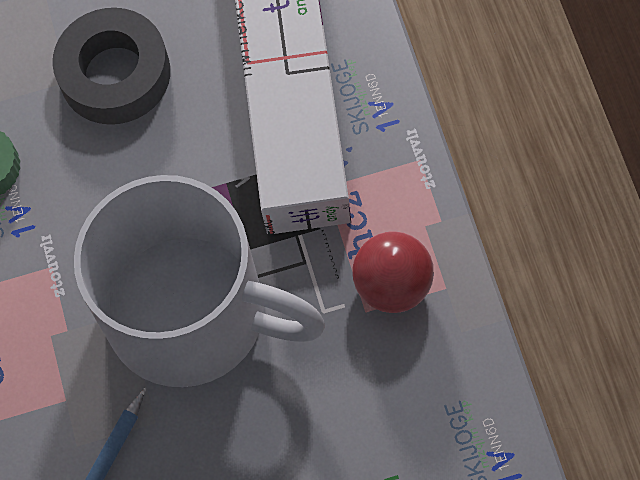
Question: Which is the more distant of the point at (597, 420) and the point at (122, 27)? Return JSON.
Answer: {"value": "point at (597, 420)"}

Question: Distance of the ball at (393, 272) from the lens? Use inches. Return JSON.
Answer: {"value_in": 30.1}

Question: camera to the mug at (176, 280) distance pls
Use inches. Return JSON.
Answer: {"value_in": 31.8}

